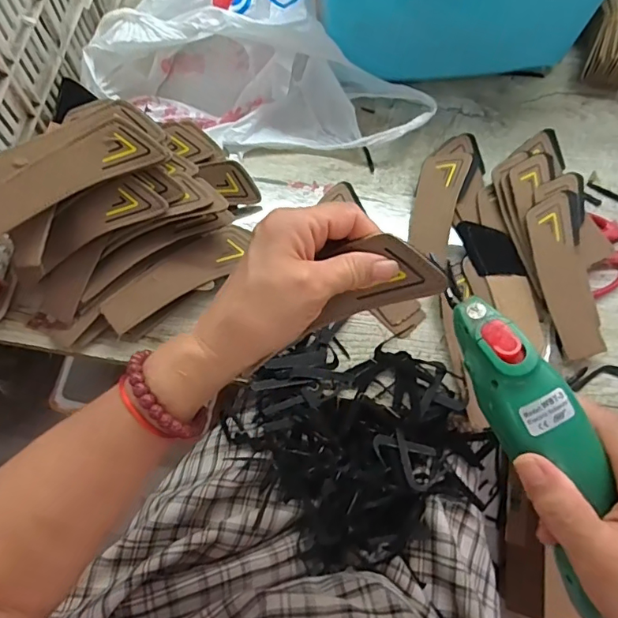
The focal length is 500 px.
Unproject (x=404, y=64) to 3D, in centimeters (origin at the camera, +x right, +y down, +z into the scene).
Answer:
(11.3, -29.1, 59.3)

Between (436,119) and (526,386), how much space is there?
41.1 cm

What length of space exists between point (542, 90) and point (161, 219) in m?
0.474

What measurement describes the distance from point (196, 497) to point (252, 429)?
7.4 cm

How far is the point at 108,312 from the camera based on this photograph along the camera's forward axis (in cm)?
44.9

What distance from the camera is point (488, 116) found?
0.576 m

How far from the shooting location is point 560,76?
1.973 ft

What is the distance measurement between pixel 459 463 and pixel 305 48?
0.439 meters

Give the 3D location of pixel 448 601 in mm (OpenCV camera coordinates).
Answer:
(114, 239, 410)

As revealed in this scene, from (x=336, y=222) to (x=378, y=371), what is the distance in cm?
21.2

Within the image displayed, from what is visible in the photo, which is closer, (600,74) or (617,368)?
(617,368)

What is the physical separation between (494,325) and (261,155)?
1.215 ft

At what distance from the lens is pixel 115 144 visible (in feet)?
1.332

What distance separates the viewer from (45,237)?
0.409 meters

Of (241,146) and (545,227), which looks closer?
(545,227)

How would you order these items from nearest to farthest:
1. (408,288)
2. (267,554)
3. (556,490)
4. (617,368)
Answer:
1. (556,490)
2. (408,288)
3. (267,554)
4. (617,368)

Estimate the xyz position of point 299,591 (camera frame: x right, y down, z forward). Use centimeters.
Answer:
(-0.7, 20.0, 35.3)

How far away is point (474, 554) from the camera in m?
0.445

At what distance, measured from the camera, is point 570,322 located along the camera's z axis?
18.30 inches

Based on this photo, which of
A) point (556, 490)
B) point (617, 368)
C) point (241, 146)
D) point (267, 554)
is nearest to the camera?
point (556, 490)

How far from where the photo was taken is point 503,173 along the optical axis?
50.8 centimetres

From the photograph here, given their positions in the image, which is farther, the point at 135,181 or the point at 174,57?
the point at 174,57

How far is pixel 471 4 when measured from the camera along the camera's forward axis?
52.6 cm
